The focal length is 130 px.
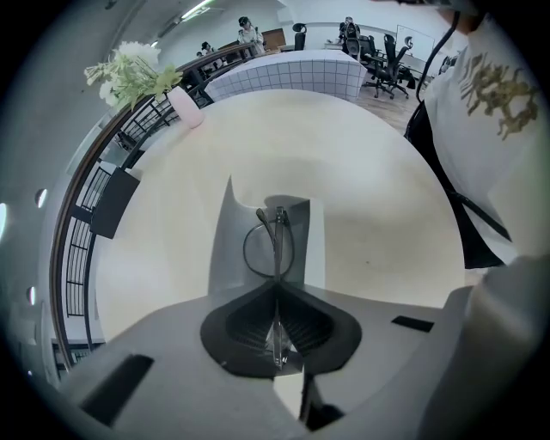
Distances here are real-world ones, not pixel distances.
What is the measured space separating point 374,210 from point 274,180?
132mm

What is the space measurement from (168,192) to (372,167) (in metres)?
0.364

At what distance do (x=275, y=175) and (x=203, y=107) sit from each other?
498 mm

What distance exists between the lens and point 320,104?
225 mm

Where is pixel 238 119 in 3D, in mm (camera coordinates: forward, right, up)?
(261, -89, 238)

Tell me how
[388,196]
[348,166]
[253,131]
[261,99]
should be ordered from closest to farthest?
[388,196]
[348,166]
[253,131]
[261,99]

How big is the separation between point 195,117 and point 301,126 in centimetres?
31.3

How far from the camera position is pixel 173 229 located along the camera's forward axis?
18.0cm

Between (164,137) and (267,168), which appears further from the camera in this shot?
(164,137)

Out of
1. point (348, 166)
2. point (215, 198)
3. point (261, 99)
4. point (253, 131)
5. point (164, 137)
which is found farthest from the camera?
point (164, 137)

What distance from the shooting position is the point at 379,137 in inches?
6.51

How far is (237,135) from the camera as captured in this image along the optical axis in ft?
0.761

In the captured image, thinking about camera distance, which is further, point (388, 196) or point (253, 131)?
point (253, 131)

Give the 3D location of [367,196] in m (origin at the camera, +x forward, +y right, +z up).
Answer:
(0.139, 0.112, 0.027)

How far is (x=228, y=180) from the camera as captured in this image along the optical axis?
0.190 metres

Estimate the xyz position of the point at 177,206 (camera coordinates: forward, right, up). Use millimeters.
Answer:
(196, -173, 20)

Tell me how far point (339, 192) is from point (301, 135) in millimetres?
124

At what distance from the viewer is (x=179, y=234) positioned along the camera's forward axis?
0.174 metres

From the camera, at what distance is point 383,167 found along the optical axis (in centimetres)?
14.6

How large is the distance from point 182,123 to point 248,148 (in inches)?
16.30

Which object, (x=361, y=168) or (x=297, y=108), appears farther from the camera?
(x=297, y=108)

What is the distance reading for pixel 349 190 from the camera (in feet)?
0.478

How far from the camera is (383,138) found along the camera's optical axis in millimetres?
163
